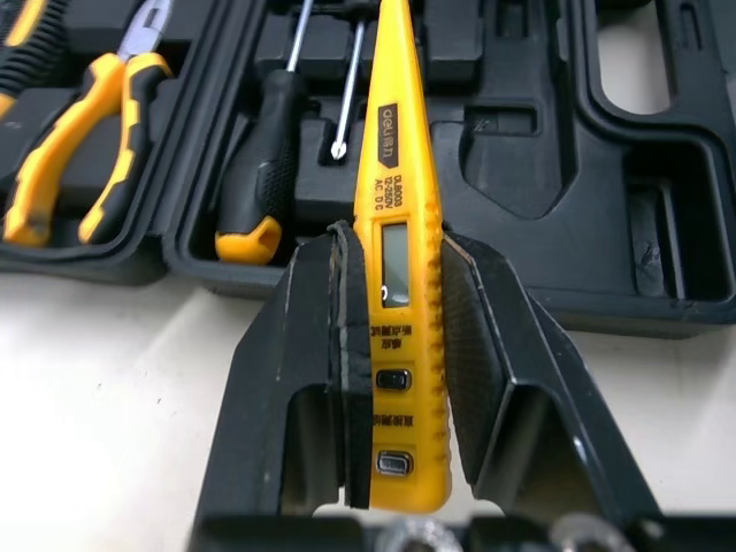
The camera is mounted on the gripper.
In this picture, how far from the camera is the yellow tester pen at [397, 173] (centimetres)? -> Estimated at 9.9cm.
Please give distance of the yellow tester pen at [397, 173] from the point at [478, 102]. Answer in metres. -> Roughly 0.107m.
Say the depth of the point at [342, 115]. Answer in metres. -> Maybe 0.184m.
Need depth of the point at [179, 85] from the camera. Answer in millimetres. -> Estimated at 182mm.
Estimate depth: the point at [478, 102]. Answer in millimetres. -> Somewhere near 186mm.
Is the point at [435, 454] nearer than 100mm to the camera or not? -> yes
